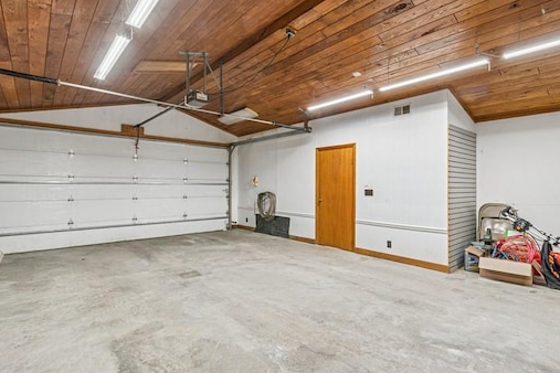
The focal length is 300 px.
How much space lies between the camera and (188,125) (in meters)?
8.43

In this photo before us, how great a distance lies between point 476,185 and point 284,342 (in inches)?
197

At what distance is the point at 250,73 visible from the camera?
481 centimetres

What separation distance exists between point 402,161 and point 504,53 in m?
2.54

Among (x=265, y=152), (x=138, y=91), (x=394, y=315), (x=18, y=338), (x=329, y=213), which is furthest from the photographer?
(x=265, y=152)

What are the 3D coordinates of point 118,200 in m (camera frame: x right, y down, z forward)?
(-3.95, 0.33, 7.16)

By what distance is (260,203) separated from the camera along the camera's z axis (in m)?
8.46

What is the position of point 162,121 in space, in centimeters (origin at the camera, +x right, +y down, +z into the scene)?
(-315, -173, 786)

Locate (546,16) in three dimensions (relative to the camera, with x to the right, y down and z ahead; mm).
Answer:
(2570, -1659, 3055)

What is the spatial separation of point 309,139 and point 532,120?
4.04 metres

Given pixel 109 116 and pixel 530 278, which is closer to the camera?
pixel 530 278

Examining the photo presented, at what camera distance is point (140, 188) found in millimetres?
7539

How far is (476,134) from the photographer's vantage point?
231 inches

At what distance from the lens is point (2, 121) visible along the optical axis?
5631mm

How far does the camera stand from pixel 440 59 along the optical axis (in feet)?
13.2

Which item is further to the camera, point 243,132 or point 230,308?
point 243,132

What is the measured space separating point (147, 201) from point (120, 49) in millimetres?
5193

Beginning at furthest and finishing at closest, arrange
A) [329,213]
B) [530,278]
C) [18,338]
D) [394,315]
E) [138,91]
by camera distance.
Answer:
[329,213] → [138,91] → [530,278] → [394,315] → [18,338]

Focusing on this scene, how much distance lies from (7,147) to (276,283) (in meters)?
6.01

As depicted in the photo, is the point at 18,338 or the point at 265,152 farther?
the point at 265,152

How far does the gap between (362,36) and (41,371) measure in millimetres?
4354

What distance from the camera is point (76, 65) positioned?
12.5 feet

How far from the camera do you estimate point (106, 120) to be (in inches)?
273
